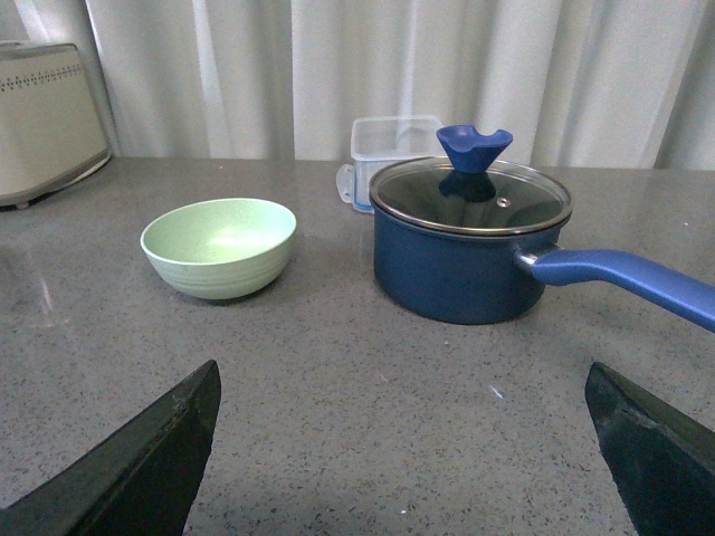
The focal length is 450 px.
**Compared with the jaws, is the green bowl at (x=219, y=248) on the left or the right? Tell me briefly.**
My answer: left.

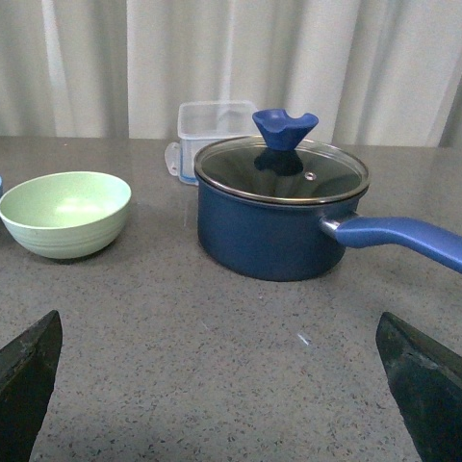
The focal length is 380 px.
**Compared with the jaws, is the green bowl at (x=69, y=214) on the left or the right? Tell me briefly.**
My answer: left.

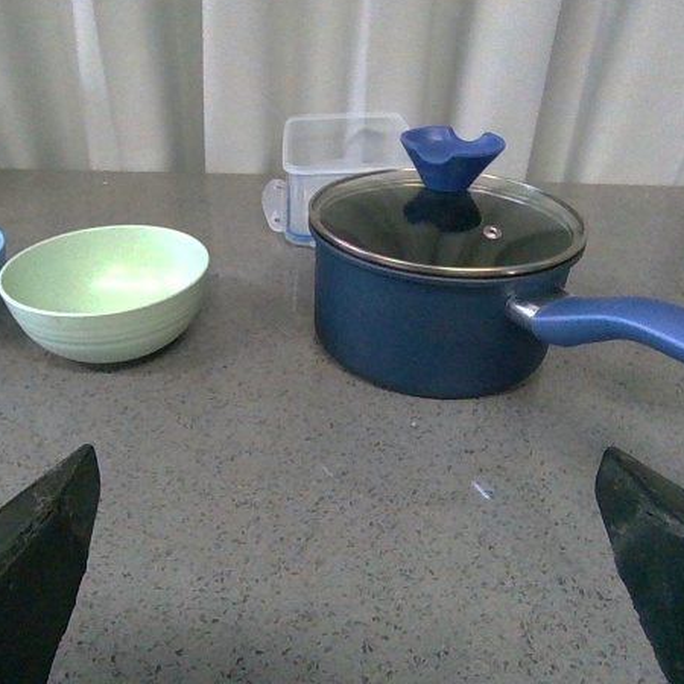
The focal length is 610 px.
**Compared with the jaws, is the green bowl at (x=108, y=292) on the left or the right? Tell me briefly.**
My answer: left.

